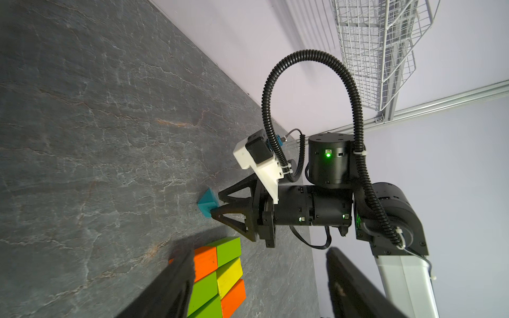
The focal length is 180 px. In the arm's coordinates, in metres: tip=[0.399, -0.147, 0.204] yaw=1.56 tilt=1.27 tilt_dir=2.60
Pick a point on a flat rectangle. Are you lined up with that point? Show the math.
Flat rectangle: at (220, 272)
Going straight down, the gripper lands at: (99, 259)
Error right in the picture ≈ 0.149 m
Error up in the picture ≈ -0.015 m
Picture right, in the arm's axes = (cos(yaw), sin(yaw)) = (cos(1.56), sin(1.56)) = (0.011, 1.000)
Picture up, in the arm's axes = (-sin(yaw), cos(yaw)) = (-1.000, 0.011)
Move = error right × picture right + error up × picture up = 0.149 × (0.011, 1.000) + (-0.015) × (-1.000, 0.011) = (0.017, 0.149) m
New position = tip + move = (0.399, -0.147) + (0.017, 0.149) = (0.416, 0.002) m
Length of the move = √(0.017² + 0.149²) = 0.150 m
Lined up (within 0.02 m)? 0.150 ≥ 0.02, so no
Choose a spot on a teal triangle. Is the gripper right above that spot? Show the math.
Teal triangle: at (206, 202)
Going straight down, the gripper lands at: (99, 259)
Error right in the picture ≈ 0.115 m
Error up in the picture ≈ 0.079 m
Picture right, in the arm's axes = (cos(yaw), sin(yaw)) = (cos(1.56), sin(1.56)) = (0.011, 1.000)
Picture up, in the arm's axes = (-sin(yaw), cos(yaw)) = (-1.000, 0.011)
Move = error right × picture right + error up × picture up = 0.115 × (0.011, 1.000) + 0.079 × (-1.000, 0.011) = (-0.078, 0.116) m
New position = tip + move = (0.399, -0.147) + (-0.078, 0.116) = (0.321, -0.031) m
Length of the move = √((-0.078)² + 0.116²) = 0.140 m
Lined up (within 0.02 m)? 0.140 ≥ 0.02, so no
